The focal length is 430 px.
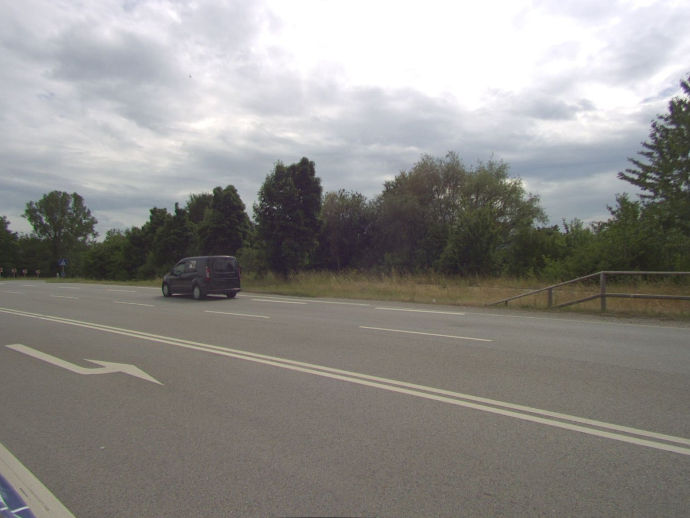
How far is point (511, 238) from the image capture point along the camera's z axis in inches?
1122

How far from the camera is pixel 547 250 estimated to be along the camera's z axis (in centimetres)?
2696

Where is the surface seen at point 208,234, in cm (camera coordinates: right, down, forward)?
(-1133, -200, 3508)

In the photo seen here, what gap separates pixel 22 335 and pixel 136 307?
6.04 m

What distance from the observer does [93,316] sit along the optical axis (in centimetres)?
1258

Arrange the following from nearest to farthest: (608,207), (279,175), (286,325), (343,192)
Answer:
1. (286,325)
2. (608,207)
3. (279,175)
4. (343,192)

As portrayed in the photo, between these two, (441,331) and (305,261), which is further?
(305,261)

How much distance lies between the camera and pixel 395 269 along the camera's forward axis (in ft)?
103

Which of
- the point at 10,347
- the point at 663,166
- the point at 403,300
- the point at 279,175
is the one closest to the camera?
the point at 10,347

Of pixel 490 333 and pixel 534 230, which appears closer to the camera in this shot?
pixel 490 333

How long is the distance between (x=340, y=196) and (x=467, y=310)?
28.0 metres

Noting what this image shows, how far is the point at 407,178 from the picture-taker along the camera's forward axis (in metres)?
41.1

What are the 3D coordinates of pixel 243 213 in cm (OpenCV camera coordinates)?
(-883, -389, 3709)

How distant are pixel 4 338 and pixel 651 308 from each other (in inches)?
598

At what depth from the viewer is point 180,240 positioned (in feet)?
146

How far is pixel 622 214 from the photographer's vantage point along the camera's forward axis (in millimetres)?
22081

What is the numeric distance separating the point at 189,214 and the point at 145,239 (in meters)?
6.96

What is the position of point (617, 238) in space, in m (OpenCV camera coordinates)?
(14.51, -1.08, 23.64)

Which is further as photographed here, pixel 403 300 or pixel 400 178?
pixel 400 178

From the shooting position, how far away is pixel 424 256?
31.2 metres

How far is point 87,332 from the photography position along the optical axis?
9546 millimetres

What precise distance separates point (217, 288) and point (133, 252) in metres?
39.7

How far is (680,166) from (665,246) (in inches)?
146
